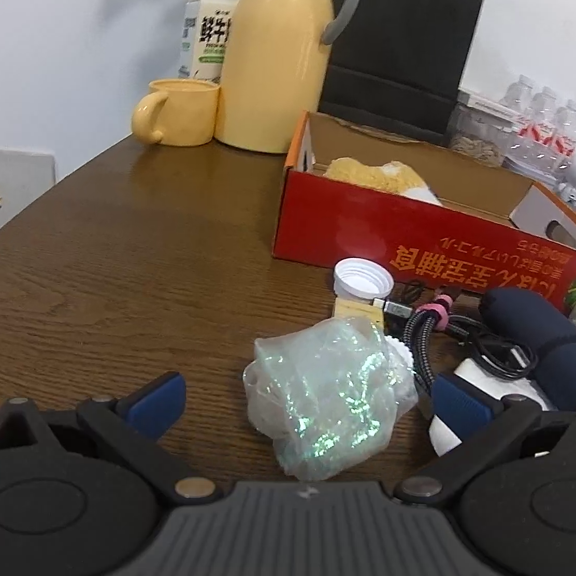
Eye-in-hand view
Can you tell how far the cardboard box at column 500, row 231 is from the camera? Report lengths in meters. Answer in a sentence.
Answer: The camera sees the cardboard box at column 500, row 231 at a depth of 0.258 meters.
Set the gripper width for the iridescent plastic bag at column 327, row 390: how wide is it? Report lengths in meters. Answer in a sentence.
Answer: The real-world width of the iridescent plastic bag at column 327, row 390 is close to 0.067 meters.
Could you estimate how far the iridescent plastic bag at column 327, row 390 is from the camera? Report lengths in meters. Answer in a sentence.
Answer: The iridescent plastic bag at column 327, row 390 appears at a camera distance of 0.136 meters.
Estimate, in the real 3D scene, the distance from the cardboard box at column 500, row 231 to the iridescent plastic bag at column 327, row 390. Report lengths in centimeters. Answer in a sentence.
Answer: A string stretched from the cardboard box at column 500, row 231 to the iridescent plastic bag at column 327, row 390 would measure 19.6 centimeters.
